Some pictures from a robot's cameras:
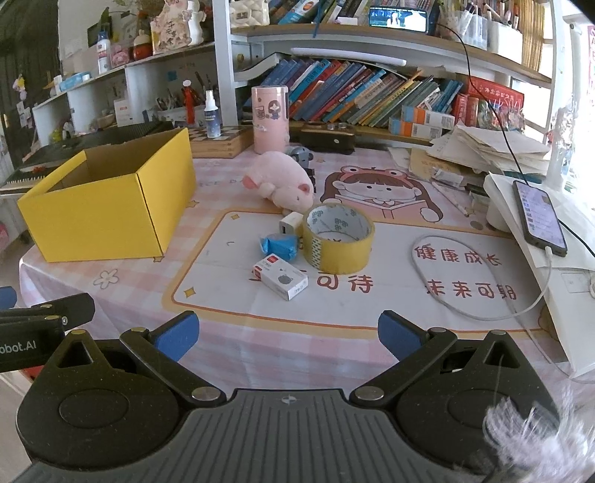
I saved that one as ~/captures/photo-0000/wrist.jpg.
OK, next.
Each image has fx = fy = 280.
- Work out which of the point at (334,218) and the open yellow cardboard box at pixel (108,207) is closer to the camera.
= open yellow cardboard box at pixel (108,207)
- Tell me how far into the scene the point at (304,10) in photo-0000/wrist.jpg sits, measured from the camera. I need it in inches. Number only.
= 21.2
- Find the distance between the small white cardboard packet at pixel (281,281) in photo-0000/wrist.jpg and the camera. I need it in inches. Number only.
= 11.0
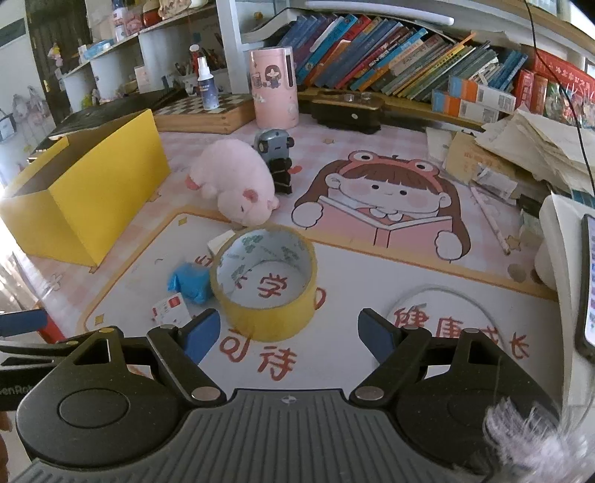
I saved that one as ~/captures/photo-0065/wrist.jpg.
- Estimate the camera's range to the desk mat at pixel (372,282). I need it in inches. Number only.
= 9.3
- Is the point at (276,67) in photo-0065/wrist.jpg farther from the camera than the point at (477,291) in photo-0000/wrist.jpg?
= yes
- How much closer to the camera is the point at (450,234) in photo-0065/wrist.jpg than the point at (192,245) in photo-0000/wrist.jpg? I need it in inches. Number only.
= 3.4
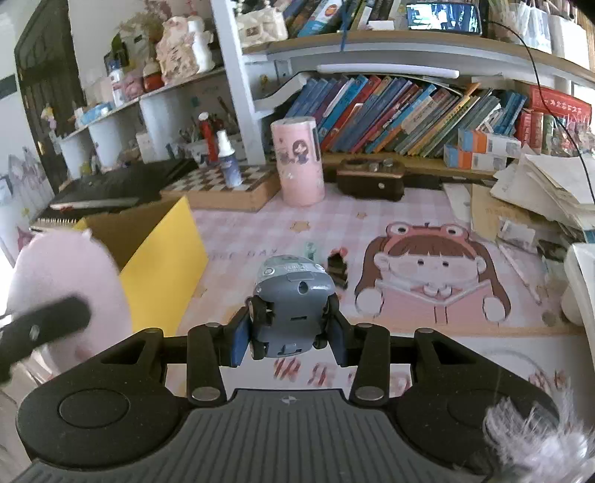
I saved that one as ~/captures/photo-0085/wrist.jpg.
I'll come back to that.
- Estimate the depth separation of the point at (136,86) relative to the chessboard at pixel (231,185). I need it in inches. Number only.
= 5.9
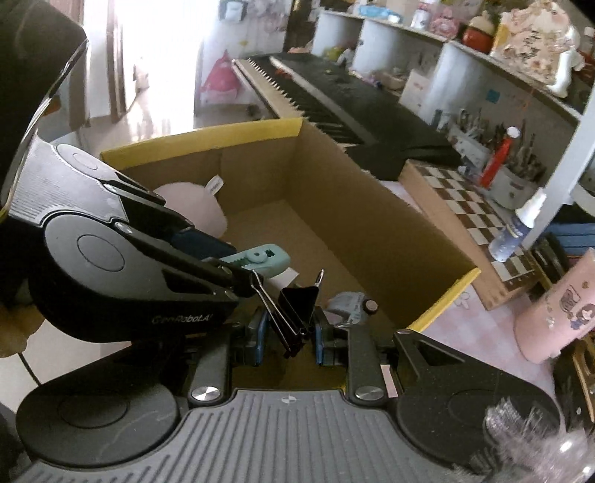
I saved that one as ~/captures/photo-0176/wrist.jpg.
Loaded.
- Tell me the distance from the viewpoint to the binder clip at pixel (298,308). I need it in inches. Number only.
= 4.8
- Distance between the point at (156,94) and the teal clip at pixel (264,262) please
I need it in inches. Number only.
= 113.8
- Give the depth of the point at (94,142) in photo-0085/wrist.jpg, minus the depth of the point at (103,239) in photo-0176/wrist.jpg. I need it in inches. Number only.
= 32.6
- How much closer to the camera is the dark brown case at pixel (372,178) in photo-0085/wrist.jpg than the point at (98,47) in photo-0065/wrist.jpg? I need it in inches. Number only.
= 9.3
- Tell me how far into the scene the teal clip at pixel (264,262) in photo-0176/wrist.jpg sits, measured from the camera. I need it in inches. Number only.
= 7.6
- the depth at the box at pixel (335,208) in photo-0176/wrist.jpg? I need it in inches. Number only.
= 11.2
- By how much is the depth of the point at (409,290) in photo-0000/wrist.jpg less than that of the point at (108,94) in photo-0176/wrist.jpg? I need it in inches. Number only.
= 60.2
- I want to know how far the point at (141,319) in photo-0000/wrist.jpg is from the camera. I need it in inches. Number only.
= 10.6
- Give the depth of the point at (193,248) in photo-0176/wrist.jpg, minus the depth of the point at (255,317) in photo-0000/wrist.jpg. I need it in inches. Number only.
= -3.7
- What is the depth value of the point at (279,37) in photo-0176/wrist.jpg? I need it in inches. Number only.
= 72.9
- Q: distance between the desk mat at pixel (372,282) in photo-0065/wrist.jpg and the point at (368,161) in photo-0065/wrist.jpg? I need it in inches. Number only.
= 8.8
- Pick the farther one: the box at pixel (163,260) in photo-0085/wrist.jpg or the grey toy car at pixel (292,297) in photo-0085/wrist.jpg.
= box
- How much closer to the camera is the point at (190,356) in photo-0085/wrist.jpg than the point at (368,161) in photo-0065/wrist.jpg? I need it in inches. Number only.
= 12.4
